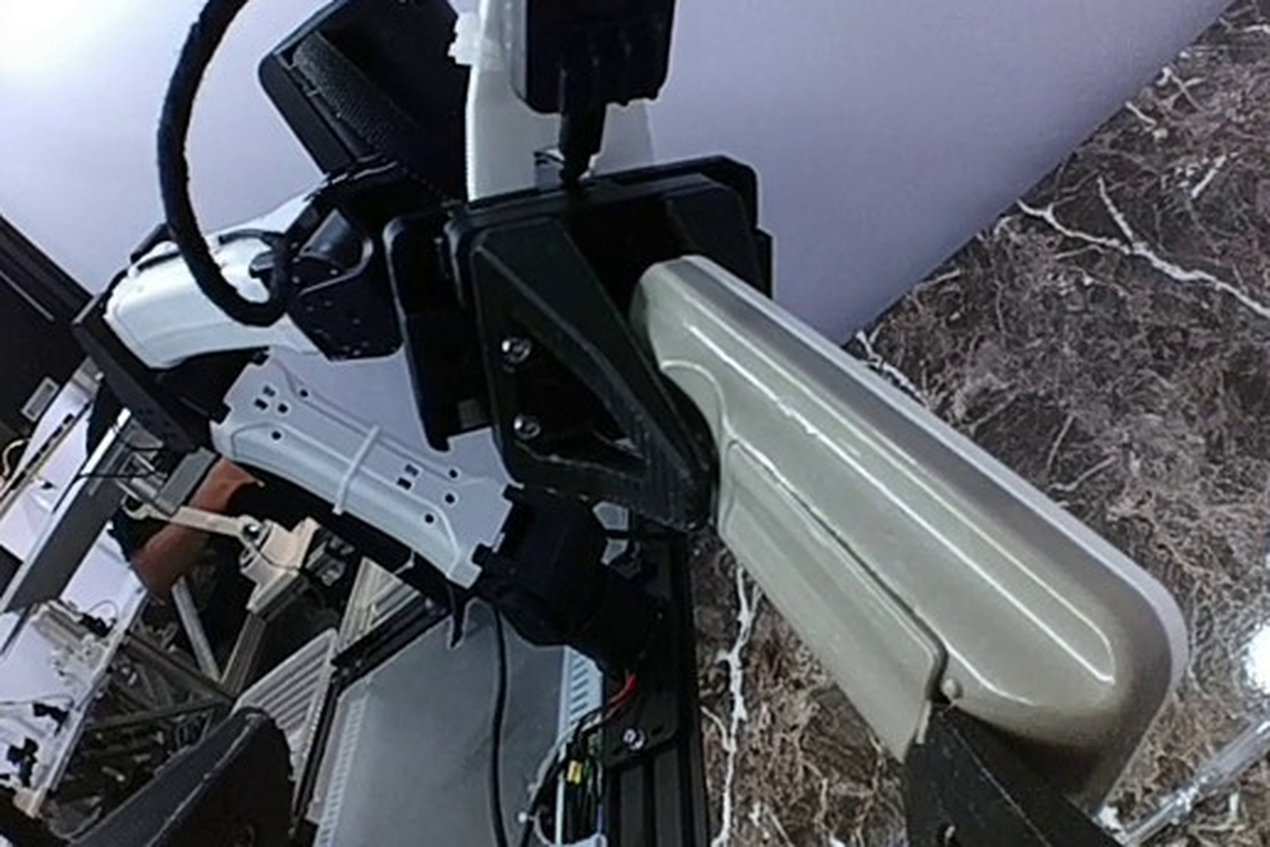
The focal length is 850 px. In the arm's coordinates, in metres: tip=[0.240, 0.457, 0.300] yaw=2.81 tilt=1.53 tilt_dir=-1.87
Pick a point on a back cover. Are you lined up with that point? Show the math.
Back cover: pixel (882, 572)
Spot straight below the gripper: below the image
Offset right in the image ~ 0.035 m
Offset up in the image ~ 0.019 m
Image right, in the arm's axes = (cos(yaw), sin(yaw)) = (cos(2.81), sin(2.81)) = (-0.946, 0.326)
Image up, in the arm's axes = (-sin(yaw), cos(yaw)) = (-0.326, -0.946)
Move = offset right * image right + offset up * image up = 0.035 * (-0.946, 0.326) + 0.019 * (-0.326, -0.946) = (-0.039, -0.007) m
Target = tip + move = (0.240, 0.457) + (-0.039, -0.007) = (0.201, 0.450) m
Distance to move = sqrt((-0.039)**2 + (-0.007)**2) = 0.040 m
Lined up (within 0.02 m)? 0.040 >= 0.02, so no
